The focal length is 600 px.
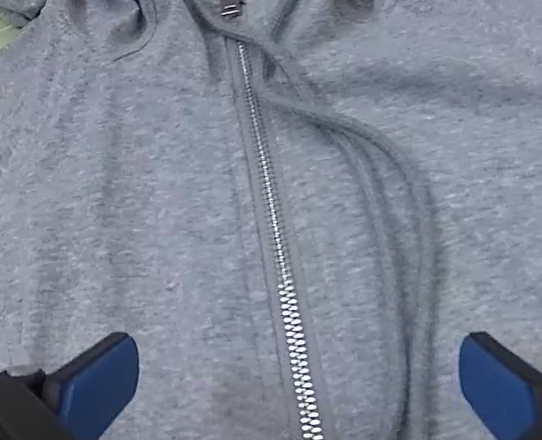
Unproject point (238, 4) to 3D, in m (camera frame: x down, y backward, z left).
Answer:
(-0.103, -0.274, 0.016)

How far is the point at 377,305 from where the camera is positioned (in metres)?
0.189

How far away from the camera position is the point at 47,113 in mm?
268

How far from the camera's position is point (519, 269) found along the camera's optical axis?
0.600ft

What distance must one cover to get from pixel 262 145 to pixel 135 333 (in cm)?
8.7

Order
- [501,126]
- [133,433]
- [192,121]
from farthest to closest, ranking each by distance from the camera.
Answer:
[192,121]
[501,126]
[133,433]

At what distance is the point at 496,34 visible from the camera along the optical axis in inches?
8.99

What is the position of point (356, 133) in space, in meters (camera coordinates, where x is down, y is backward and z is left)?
(-0.032, -0.216, -0.031)

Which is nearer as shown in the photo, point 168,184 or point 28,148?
point 168,184

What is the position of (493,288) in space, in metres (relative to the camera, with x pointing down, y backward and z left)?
(0.023, -0.183, -0.071)

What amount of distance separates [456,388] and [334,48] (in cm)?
14.7

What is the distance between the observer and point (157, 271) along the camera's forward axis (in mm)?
206

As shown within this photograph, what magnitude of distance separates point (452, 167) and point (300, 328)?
79 mm

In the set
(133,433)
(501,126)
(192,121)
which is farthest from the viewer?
(192,121)

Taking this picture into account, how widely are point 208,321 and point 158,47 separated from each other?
0.135m

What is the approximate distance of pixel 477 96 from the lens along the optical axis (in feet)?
0.723

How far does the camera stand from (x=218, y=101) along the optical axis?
24.7 cm

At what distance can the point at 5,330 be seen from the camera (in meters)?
0.205

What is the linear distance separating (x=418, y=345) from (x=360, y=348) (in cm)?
1.8

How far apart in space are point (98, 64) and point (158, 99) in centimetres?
4.2

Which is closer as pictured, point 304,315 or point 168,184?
point 304,315

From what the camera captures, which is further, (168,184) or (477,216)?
(168,184)

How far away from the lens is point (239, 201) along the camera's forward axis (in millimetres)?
219
